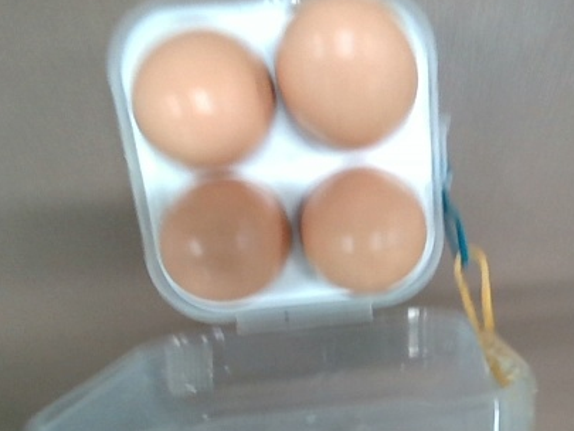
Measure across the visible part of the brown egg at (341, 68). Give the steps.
Physical size ≈ 3.8 cm
Endpoints: (284, 98), (405, 37)
Apparent size = √((405 − 284)² + (98 − 37)²) = 136 px
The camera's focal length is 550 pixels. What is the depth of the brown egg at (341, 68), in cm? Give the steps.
Depth = focal length × physical size ÷ apparent size = 550 × 3.8 ÷ 136 = 15.4 cm
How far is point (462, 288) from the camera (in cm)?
23.2
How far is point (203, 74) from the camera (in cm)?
15.3
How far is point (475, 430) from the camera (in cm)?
12.6
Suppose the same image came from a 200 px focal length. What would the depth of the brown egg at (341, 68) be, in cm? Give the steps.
Depth = focal length × physical size ÷ apparent size = 200 × 3.8 ÷ 136 = 5.6 cm
